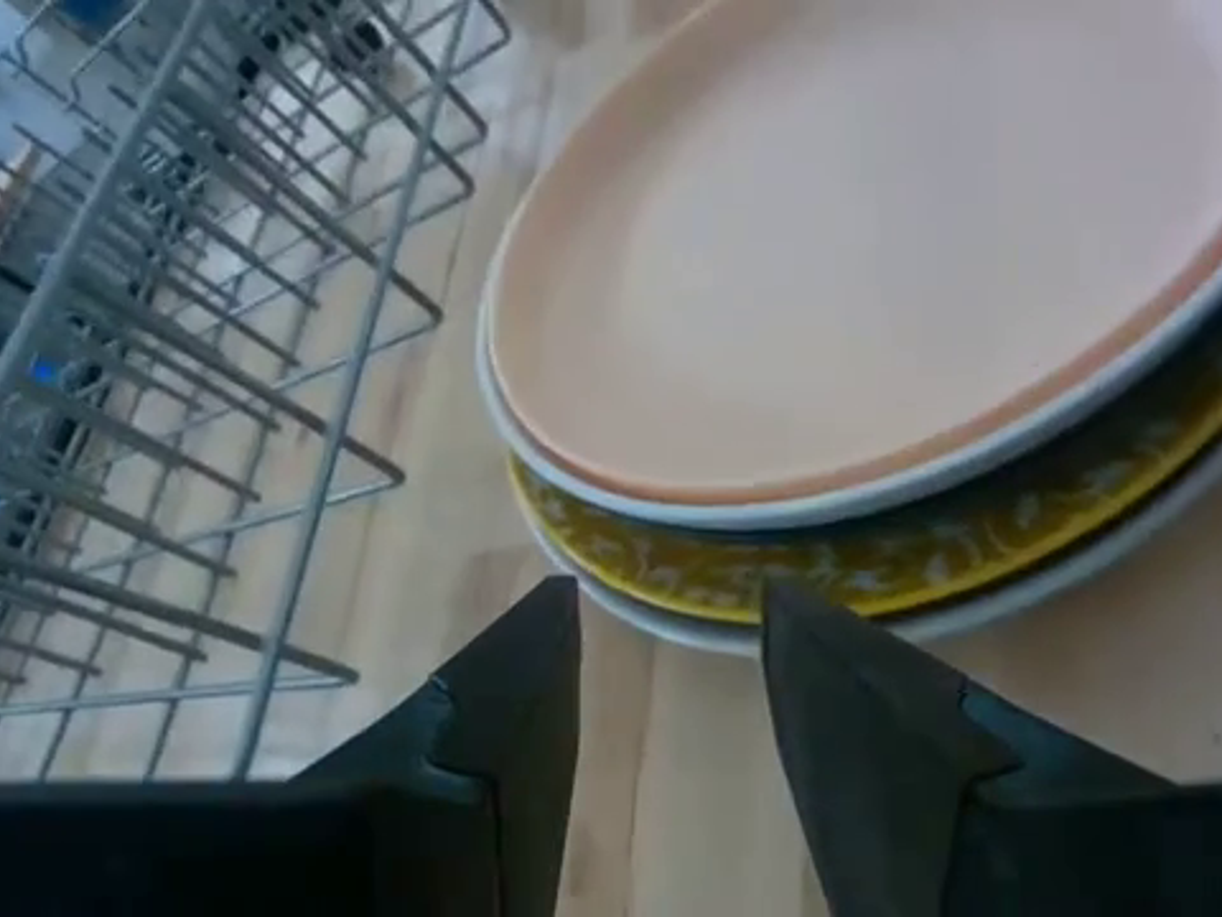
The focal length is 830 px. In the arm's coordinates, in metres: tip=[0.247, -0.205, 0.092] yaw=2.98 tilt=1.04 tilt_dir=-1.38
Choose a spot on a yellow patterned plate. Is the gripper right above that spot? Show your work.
Yellow patterned plate: at (892, 561)
Spot straight below the gripper: (887, 778)
Error right in the picture: about 0.018 m
Error up in the picture: about 0.030 m
Picture right, in the arm's axes = (cos(yaw), sin(yaw)) = (cos(2.98), sin(2.98)) = (-0.987, 0.161)
Picture up, in the arm's axes = (-sin(yaw), cos(yaw)) = (-0.161, -0.987)
Move = error right * picture right + error up * picture up = 0.018 * (-0.987, 0.161) + 0.030 * (-0.161, -0.987) = (-0.023, -0.027) m
Target = tip + move = (0.247, -0.205) + (-0.023, -0.027) = (0.224, -0.232) m
Length of the move = sqrt((-0.023)^2 + (-0.027)^2) = 0.035 m
Lined up (within 0.02 m)? 0.035 >= 0.02, so no
